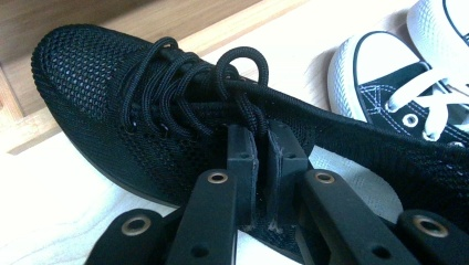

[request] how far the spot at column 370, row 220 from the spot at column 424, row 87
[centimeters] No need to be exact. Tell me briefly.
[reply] About 17 cm.
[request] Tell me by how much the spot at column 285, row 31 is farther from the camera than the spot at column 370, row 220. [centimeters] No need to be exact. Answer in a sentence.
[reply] That's about 19 cm.
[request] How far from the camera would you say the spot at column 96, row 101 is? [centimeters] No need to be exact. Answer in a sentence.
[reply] I'd say 14 cm.
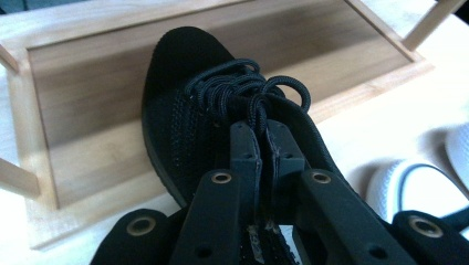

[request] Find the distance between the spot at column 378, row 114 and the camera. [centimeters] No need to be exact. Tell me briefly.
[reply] 28 cm, roughly.
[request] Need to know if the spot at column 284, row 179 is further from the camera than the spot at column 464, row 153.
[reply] No
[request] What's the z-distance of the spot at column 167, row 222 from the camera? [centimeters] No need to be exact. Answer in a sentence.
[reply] The camera is 6 cm from the spot at column 167, row 222.
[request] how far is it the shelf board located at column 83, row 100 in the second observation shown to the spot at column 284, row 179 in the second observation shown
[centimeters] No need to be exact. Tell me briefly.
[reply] About 23 cm.
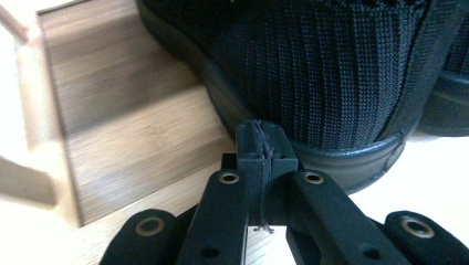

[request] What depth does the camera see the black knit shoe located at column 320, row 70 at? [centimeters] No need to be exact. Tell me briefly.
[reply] 10 cm.
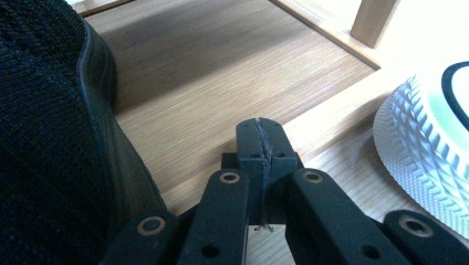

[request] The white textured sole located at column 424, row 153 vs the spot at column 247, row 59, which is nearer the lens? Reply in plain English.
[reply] Going with the white textured sole located at column 424, row 153.
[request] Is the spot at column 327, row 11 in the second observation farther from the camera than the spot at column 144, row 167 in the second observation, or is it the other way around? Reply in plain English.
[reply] Farther: the spot at column 327, row 11 in the second observation
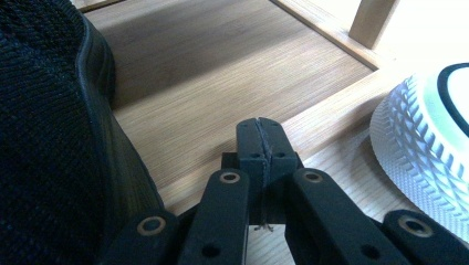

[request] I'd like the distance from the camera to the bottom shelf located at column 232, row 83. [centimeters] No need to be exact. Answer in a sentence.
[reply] The depth is 15 cm.
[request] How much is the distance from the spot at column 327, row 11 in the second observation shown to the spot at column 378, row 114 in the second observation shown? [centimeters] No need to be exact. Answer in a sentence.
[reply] I'd say 18 cm.
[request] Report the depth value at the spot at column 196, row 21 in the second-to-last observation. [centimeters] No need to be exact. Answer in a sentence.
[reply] It's about 19 cm away.
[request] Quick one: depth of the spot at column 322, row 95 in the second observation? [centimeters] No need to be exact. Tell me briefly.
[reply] Looks like 28 cm.
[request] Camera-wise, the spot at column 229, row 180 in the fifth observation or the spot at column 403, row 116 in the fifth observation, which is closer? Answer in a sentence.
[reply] Pretty sure it's the spot at column 229, row 180 in the fifth observation.
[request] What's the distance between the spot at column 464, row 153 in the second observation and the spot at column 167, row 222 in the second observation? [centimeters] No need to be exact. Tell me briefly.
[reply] About 29 cm.
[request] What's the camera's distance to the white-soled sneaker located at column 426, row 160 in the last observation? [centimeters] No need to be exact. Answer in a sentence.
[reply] It's roughly 8 cm from the lens.
